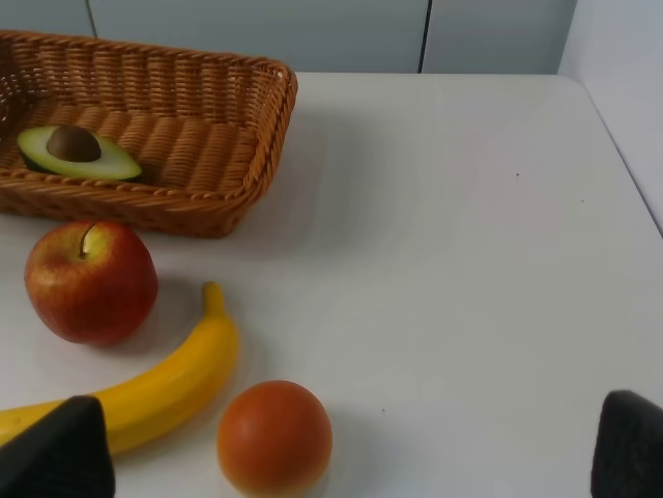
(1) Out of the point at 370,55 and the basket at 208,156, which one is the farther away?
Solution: the point at 370,55
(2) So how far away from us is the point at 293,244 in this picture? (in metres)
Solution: 0.493 m
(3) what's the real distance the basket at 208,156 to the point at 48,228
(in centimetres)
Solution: 14.1 cm
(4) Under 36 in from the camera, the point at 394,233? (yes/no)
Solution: yes
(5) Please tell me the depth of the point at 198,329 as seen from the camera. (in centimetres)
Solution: 41.0 cm
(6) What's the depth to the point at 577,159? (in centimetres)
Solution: 57.8 cm
